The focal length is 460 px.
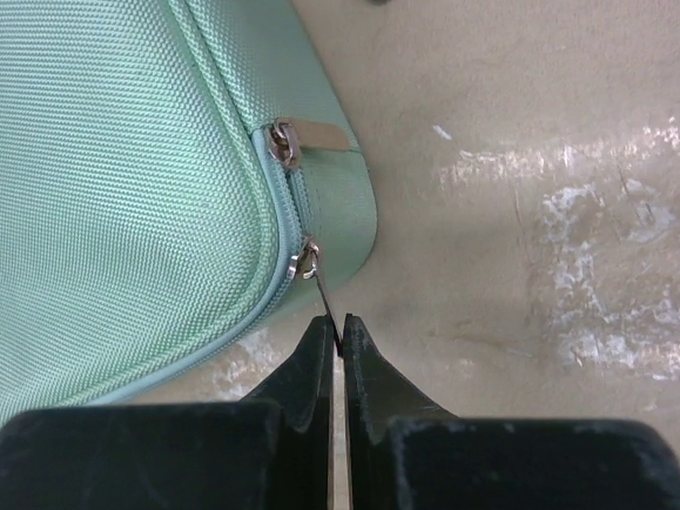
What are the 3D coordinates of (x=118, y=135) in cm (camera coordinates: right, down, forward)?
(-6.6, -3.5, 13.9)

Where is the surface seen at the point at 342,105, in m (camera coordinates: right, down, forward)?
(0.001, -0.068, 0.212)

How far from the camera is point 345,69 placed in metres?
0.211

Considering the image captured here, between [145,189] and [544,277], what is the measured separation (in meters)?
0.154

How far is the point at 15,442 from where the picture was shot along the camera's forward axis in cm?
3.2

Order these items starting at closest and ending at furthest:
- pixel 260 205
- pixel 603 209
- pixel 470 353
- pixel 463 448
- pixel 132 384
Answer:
pixel 463 448
pixel 260 205
pixel 132 384
pixel 603 209
pixel 470 353

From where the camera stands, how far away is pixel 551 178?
18.6cm

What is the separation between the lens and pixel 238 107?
0.131 meters

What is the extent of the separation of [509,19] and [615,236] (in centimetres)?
9.7

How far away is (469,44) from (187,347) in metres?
0.161

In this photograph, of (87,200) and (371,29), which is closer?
(87,200)

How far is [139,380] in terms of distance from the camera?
0.151 m

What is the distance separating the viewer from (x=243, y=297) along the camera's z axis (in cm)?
13.3

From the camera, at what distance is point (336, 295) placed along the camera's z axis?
8.69 inches

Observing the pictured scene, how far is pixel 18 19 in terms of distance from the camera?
0.149 meters

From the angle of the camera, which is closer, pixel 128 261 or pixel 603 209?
pixel 128 261

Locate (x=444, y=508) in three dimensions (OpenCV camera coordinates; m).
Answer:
(0.007, 0.016, 0.029)

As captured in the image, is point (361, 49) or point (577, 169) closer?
point (577, 169)

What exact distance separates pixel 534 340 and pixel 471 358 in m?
0.028

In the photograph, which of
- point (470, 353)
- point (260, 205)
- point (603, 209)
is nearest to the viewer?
point (260, 205)

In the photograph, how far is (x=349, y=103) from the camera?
211 millimetres

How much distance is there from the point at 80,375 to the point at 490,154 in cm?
17.8

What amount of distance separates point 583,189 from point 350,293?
108 millimetres
